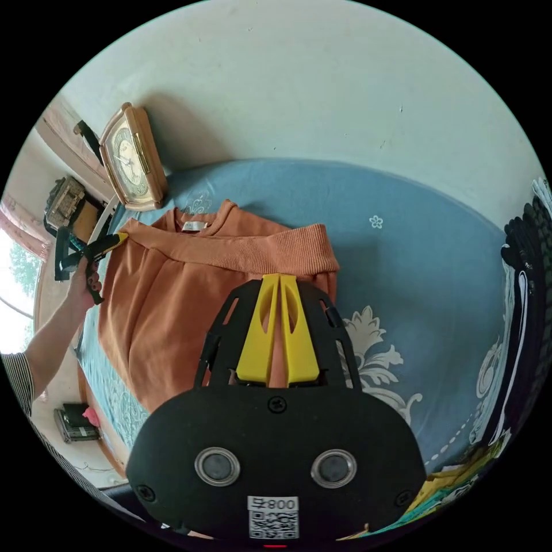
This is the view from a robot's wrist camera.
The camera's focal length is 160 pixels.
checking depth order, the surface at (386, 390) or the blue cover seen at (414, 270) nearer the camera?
surface at (386, 390)
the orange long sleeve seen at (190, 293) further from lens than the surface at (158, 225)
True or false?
False
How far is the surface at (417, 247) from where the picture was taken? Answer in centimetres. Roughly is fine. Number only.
27
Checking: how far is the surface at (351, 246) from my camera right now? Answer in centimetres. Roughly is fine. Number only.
31
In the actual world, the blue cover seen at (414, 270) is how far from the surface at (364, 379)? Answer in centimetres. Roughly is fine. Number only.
23
